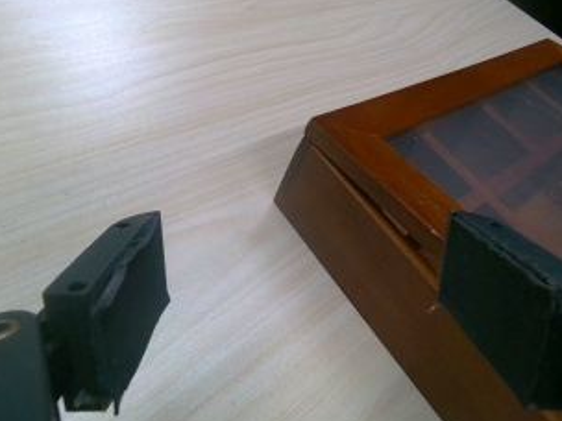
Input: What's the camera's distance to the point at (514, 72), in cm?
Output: 27.1 cm
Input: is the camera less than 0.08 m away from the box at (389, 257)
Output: no
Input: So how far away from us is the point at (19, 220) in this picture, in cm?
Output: 17.7 cm
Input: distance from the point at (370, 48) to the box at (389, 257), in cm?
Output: 24.5 cm
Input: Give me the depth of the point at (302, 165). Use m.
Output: 0.196 m
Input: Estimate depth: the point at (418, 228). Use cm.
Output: 16.1 cm
